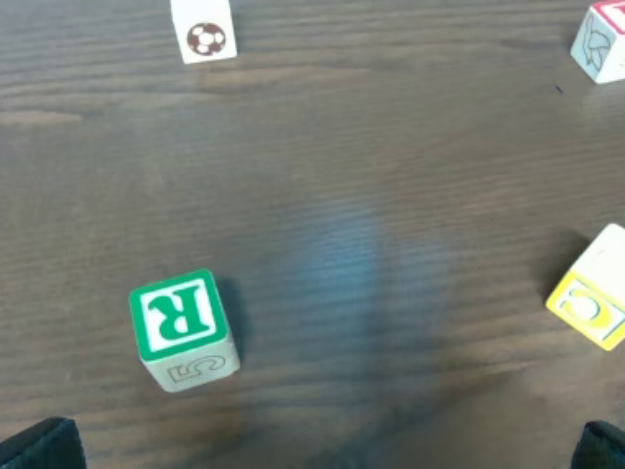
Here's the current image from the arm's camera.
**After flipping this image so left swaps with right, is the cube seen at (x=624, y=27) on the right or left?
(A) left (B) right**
(A) left

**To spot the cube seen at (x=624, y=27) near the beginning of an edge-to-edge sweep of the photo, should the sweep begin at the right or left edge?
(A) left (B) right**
(B) right

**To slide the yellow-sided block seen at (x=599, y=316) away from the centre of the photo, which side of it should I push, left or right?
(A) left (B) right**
(A) left

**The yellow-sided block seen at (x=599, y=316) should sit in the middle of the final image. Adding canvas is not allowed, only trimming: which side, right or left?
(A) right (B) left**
(B) left

